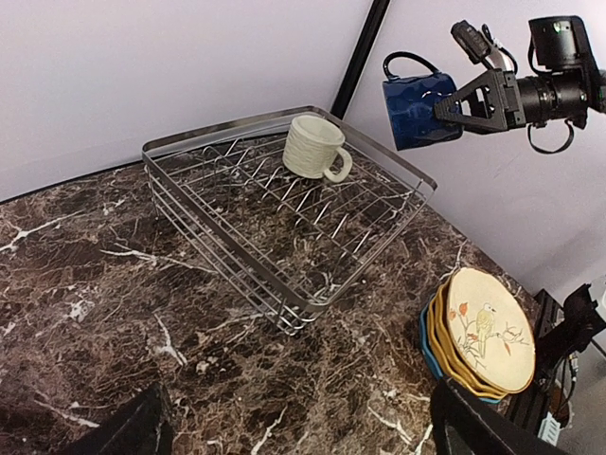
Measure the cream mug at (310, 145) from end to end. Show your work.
Physical size ~ 11.8 cm
Endpoints: (286, 141), (350, 154)
Size in the image = sqrt((350 - 286)**2 + (154 - 141)**2) = 65 px
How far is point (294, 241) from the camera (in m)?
0.498
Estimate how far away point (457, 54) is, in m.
0.620
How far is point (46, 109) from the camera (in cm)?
36.9
